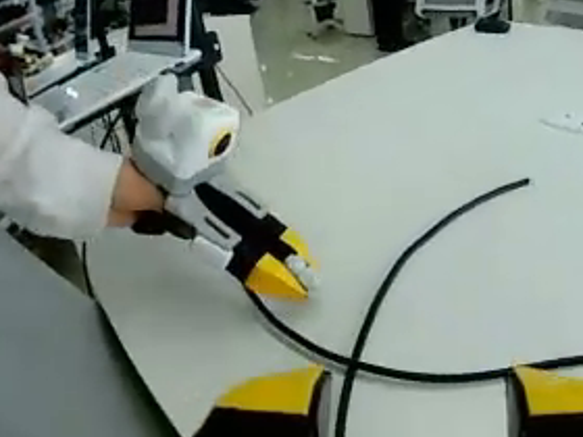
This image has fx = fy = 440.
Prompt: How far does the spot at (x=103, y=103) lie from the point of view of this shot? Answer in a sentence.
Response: Seen from the camera, the spot at (x=103, y=103) lies at a depth of 57.1 centimeters.

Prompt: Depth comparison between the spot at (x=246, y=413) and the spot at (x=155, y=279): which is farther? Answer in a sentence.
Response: In terms of distance to the camera, between the spot at (x=246, y=413) and the spot at (x=155, y=279) the larger belongs to the spot at (x=155, y=279).

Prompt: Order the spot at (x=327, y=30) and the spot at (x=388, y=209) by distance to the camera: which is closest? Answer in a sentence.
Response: Out of the spot at (x=327, y=30) and the spot at (x=388, y=209), closest to the camera is the spot at (x=388, y=209).

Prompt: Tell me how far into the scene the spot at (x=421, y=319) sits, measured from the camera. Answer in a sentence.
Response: The camera sees the spot at (x=421, y=319) at a depth of 32.2 centimeters.

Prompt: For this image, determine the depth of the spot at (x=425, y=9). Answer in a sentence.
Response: From the viewpoint of this photo, the spot at (x=425, y=9) is 249.7 centimeters away.

